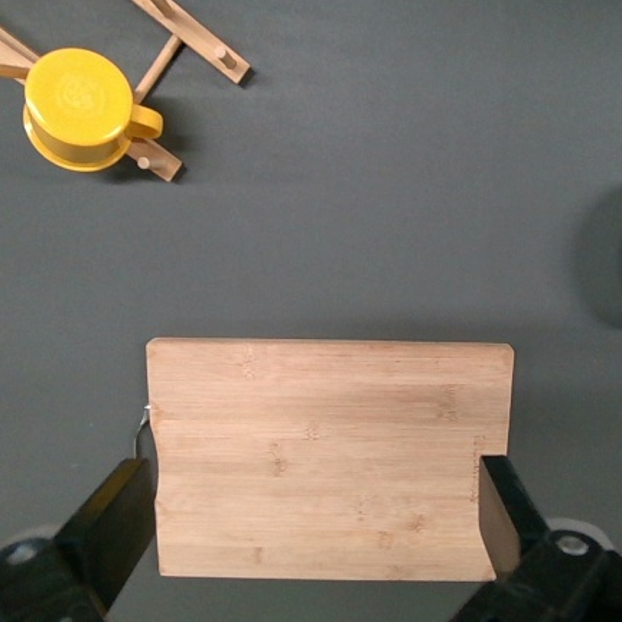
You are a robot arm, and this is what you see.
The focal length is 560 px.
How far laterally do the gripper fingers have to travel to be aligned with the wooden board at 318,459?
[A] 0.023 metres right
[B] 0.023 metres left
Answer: B
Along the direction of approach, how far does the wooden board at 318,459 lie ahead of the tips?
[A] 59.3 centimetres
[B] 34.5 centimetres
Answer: B
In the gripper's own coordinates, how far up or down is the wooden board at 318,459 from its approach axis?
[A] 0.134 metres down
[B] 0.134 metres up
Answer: A
